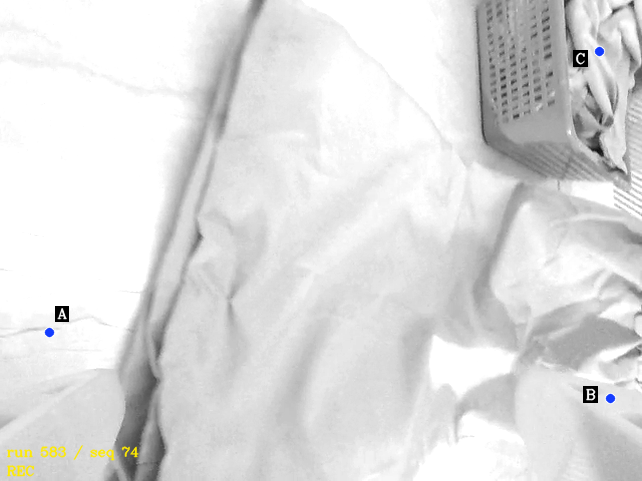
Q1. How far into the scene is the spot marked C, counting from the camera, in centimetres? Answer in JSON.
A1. {"estimate_cm": 47.4}

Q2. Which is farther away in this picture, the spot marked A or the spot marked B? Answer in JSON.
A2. {"estimate": "spot marked A"}

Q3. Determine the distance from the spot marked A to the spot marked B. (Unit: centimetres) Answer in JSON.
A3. {"estimate_cm": 19.8}

